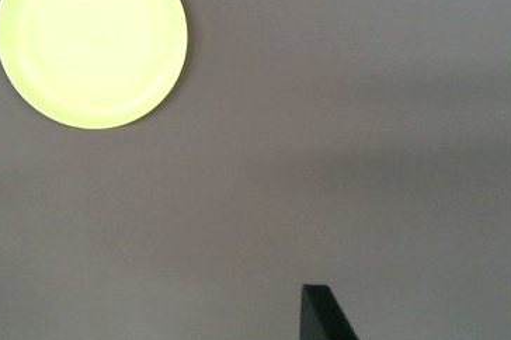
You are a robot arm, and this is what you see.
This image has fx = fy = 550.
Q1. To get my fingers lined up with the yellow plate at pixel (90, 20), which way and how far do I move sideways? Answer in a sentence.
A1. The sideways correction needed to align the end effector with the yellow plate at pixel (90, 20) is 7.6 cm left.

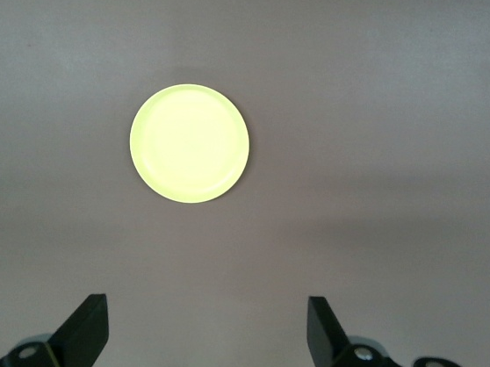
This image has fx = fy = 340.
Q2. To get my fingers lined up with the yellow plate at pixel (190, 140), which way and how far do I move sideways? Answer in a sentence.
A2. The sideways correction needed to align the end effector with the yellow plate at pixel (190, 140) is 5.5 cm left.

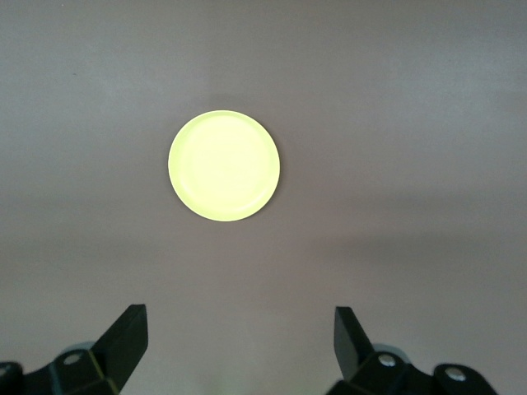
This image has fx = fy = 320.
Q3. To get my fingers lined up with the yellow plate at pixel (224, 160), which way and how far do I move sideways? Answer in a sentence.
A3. The sideways correction needed to align the end effector with the yellow plate at pixel (224, 160) is 5.5 cm left.

